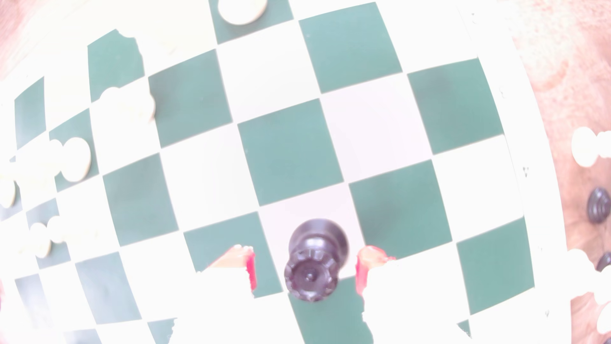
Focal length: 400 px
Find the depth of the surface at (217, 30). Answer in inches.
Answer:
6.4 in
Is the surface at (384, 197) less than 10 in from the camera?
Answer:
yes
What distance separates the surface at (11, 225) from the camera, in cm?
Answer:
16.6 cm
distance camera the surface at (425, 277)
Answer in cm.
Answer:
15.9 cm
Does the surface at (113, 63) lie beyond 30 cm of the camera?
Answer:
no
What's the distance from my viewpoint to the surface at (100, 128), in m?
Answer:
0.163 m
